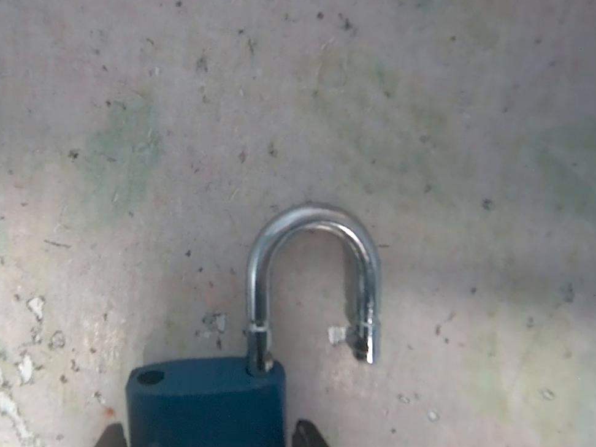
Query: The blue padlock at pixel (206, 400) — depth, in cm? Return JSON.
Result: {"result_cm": 9.1}
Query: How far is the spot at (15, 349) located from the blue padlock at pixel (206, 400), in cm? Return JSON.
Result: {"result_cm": 5.4}
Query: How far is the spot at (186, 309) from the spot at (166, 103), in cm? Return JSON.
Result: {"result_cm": 4.8}
